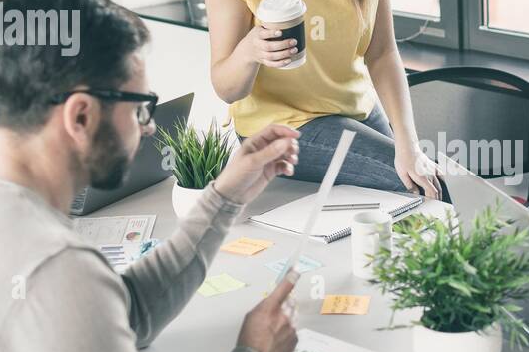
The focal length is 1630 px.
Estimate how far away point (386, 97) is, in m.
2.932
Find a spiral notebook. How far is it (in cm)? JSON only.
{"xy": [335, 219], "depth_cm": 246.4}
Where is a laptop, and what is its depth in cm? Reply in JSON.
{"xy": [140, 164], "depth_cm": 259.8}
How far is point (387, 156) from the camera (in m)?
2.744
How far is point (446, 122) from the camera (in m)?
3.023
